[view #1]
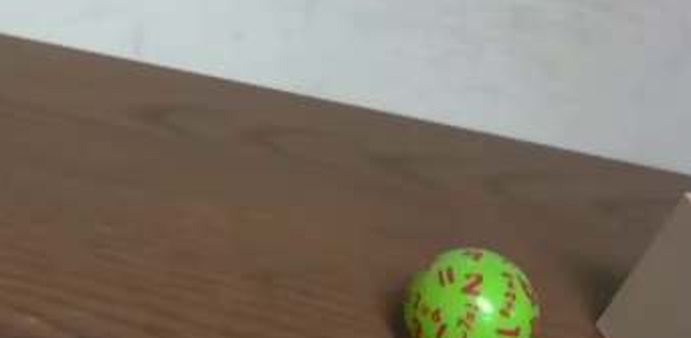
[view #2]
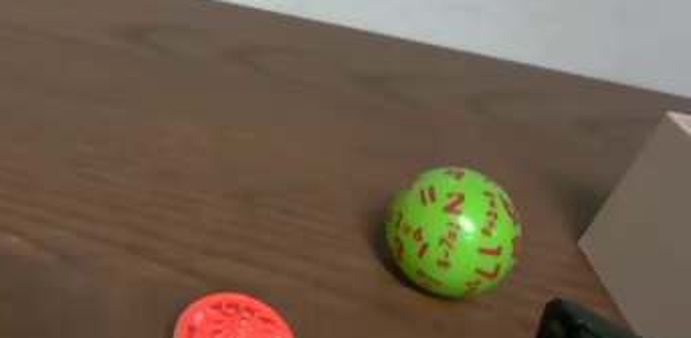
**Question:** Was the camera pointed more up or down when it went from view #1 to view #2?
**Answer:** Down

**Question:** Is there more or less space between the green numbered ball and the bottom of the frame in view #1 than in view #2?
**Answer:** Less

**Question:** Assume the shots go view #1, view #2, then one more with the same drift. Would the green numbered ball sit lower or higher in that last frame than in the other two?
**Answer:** Higher

